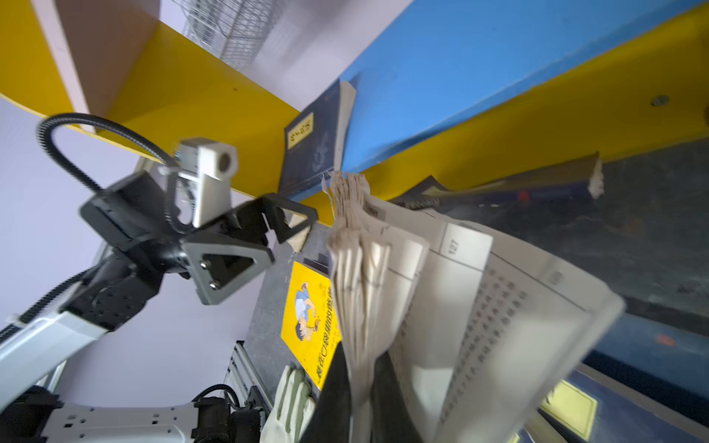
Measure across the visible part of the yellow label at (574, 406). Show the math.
Real size ≈ 3.0 cm
Edge pixels: (563, 424), (584, 392)
Size in the image = √((584 - 563)² + (424 - 392)²) = 38 px
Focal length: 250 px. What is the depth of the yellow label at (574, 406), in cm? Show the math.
Depth = focal length × real size / size in the image = 250 × 3.0 / 38 = 19.7 cm
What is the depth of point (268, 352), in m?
0.63
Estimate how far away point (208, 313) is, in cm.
75.5
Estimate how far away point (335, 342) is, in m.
0.36
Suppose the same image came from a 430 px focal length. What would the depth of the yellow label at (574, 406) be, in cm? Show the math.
Depth = focal length × real size / size in the image = 430 × 3.0 / 38 = 33.9 cm
